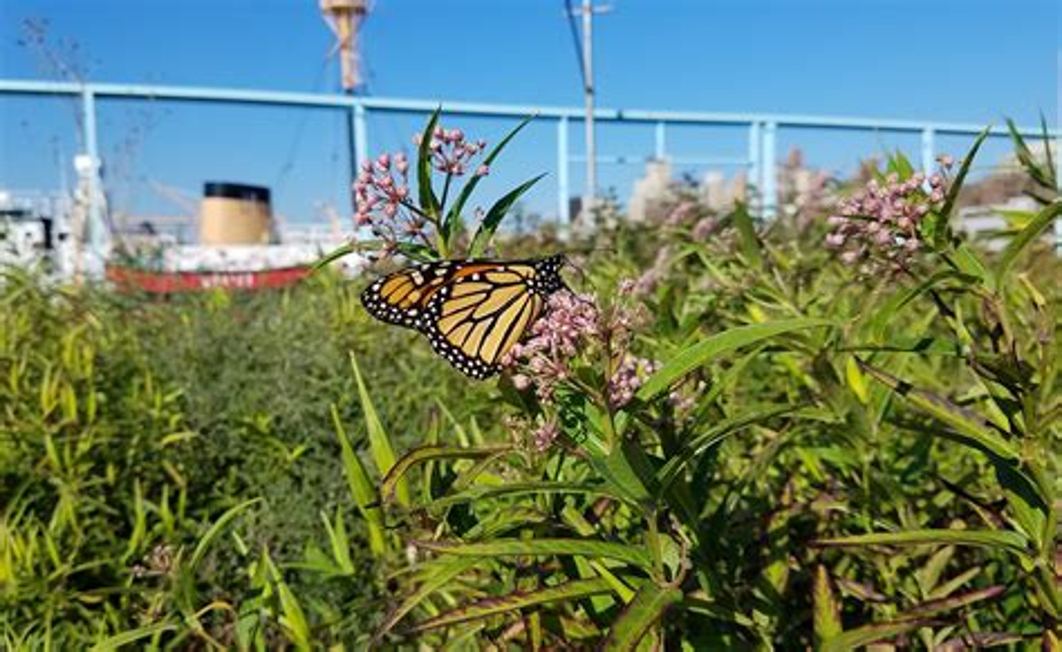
(1) Find the true width of the pink flower cluster located at x=574, y=339.
Solution: I'd say 5.0 cm.
(2) Give me the range from the camera to the monarch butterfly.
Solution: 58.3 cm from the camera.
(3) Give me the direct distance from the pink flower cluster located at x=574, y=339 to the monarch butterfly located at x=467, y=305.
Solution: Around 8.5 cm.
(4) How far back from the lens is the pink flower cluster located at x=574, y=339?
Solution: I'd estimate 50.9 cm.
